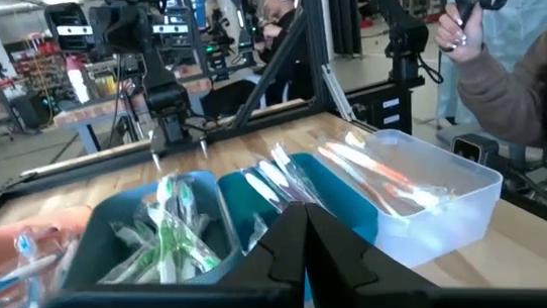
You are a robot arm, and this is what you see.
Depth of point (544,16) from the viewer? Point (544,16) sits about 1.772 meters away.
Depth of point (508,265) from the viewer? Point (508,265) sits about 0.294 meters away.
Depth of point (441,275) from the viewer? Point (441,275) sits about 0.298 meters away.
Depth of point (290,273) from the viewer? Point (290,273) sits about 0.061 meters away.
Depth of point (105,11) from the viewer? Point (105,11) sits about 0.445 meters away.
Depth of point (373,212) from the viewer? Point (373,212) sits about 0.299 meters away.
